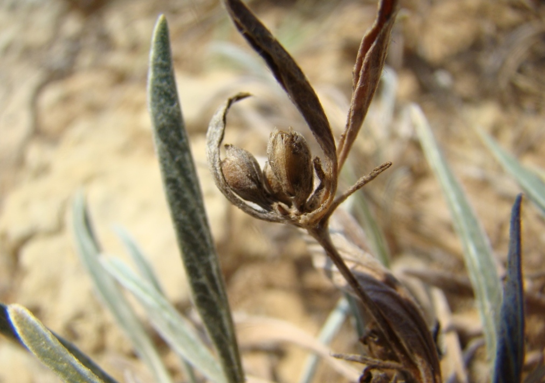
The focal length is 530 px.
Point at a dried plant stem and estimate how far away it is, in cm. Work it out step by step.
Position in the image: (363, 296)
Endpoints: (315, 227), (413, 376)
Span in pixels = √((413 − 315)² + (376 − 227)²) = 178 px
Physical span ≈ 1.8 cm
Distance = focal length × physical span ÷ span in pixels = 530 × 1.8 ÷ 178 = 5.4 cm
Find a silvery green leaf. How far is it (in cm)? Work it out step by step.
Position in the image: (467, 234)
Endpoints: (414, 105), (493, 360)
Span in pixels = √((493 − 414)² + (360 − 105)²) = 267 px
Physical span ≈ 3.8 cm
Distance = focal length × physical span ÷ span in pixels = 530 × 3.8 ÷ 267 = 7.5 cm
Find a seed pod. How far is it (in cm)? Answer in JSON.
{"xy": [291, 164], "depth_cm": 4.7}
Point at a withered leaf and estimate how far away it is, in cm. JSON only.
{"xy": [216, 160], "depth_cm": 4.7}
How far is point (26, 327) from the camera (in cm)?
5.3
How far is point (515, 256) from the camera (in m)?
0.059
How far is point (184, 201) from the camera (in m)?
0.064
